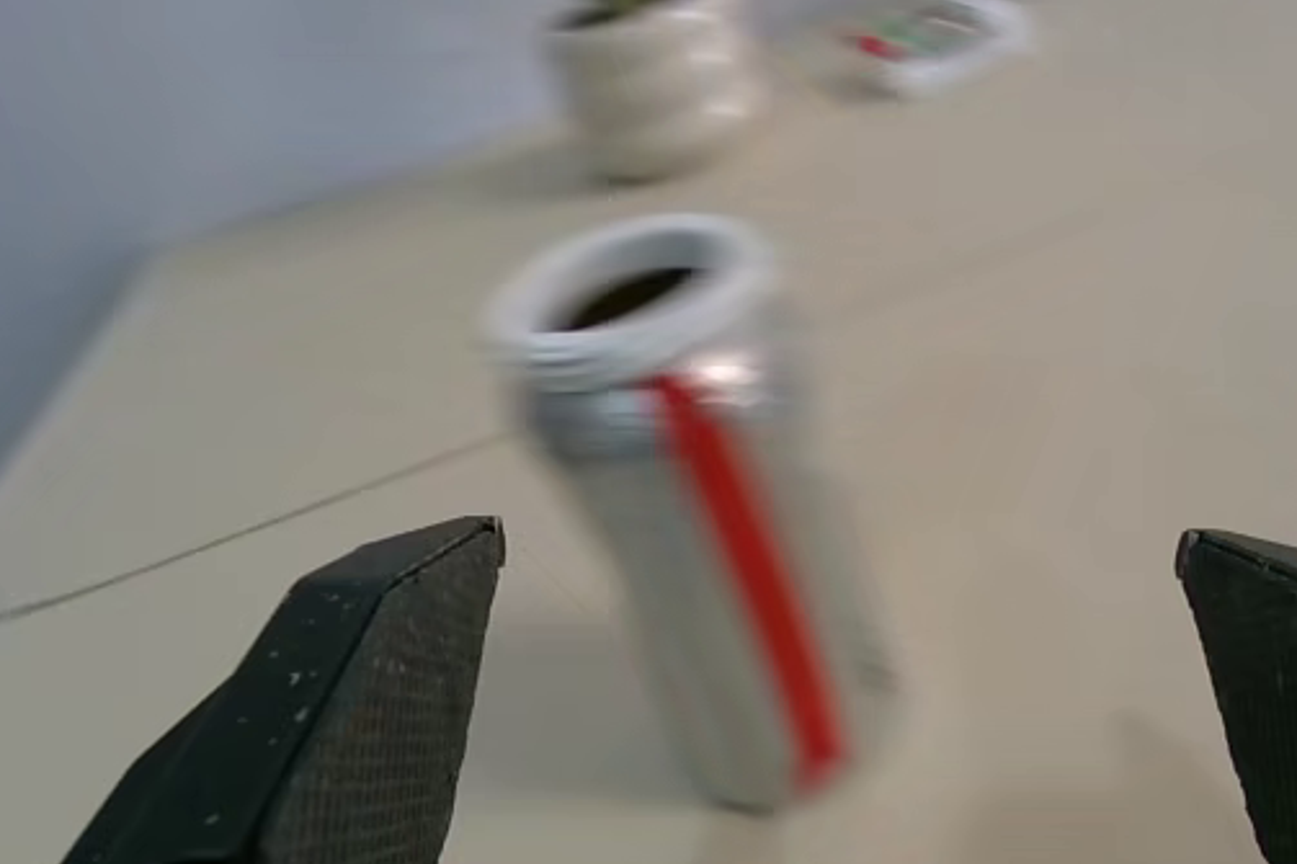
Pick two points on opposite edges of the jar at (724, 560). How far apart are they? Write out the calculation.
True size: about 10.9 cm
Edges: (605, 228), (809, 796)
Apparent size = sqrt((809 - 605)^2 + (796 - 228)^2) = 604 px
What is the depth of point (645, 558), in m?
0.161
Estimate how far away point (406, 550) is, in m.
0.084
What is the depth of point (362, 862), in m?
0.068
